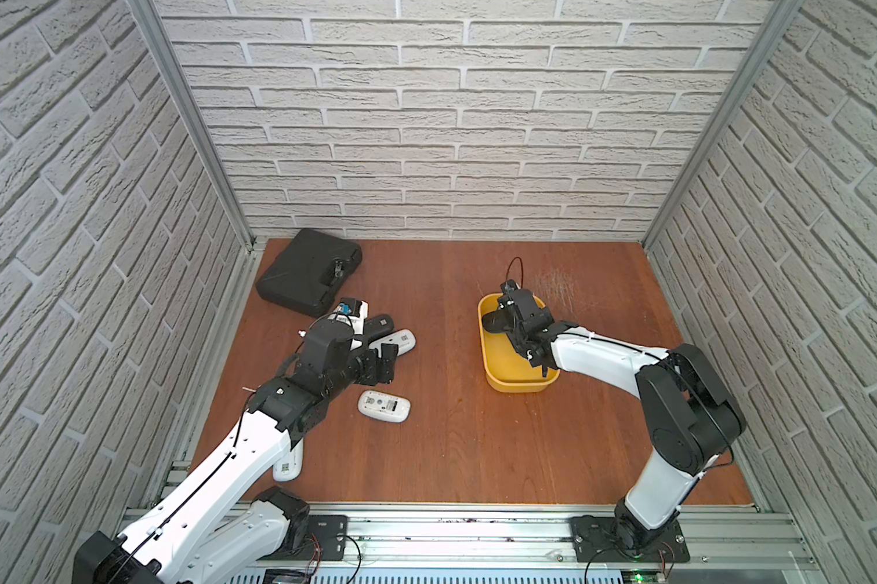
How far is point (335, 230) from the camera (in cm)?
124.8
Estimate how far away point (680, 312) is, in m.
1.130
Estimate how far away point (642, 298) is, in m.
1.109
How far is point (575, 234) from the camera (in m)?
1.260
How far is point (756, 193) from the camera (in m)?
0.864
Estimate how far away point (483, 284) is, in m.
1.140
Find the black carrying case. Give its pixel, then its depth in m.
(304, 277), 1.070 m
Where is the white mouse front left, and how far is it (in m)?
(289, 467), 0.813 m
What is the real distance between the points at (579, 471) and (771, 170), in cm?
70.4
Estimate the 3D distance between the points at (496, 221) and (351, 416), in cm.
66.8
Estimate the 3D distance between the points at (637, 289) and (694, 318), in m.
0.149
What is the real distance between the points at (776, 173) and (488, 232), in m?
0.664
